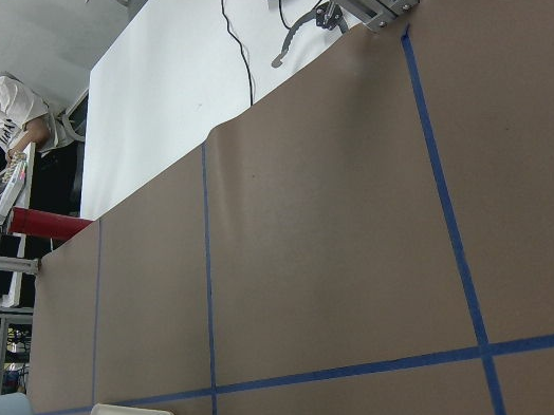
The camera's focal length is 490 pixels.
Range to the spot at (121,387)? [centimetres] In camera coordinates, the spot at (121,387) has a depth of 88.3 cm.
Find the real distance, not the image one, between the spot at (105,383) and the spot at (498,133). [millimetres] The direct distance between the spot at (105,383) and the spot at (498,133) works out to 822 mm.
